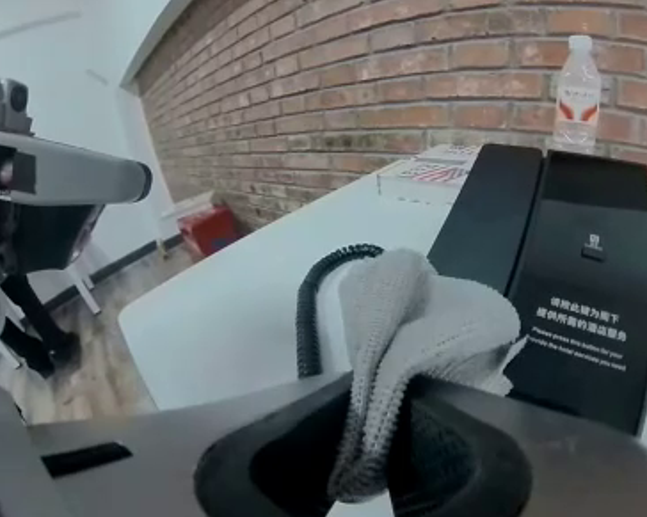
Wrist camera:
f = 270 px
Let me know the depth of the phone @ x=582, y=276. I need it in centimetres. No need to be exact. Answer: I'd estimate 9 centimetres.
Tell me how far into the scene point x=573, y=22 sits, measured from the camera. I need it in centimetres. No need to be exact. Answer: Roughly 22 centimetres.
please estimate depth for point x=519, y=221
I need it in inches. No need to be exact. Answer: Looks like 5 inches.
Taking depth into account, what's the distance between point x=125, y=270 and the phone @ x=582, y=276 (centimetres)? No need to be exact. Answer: Roughly 285 centimetres.
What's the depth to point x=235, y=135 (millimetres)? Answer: Somewhere near 1062 millimetres.
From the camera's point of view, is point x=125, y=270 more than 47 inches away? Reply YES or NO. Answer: YES
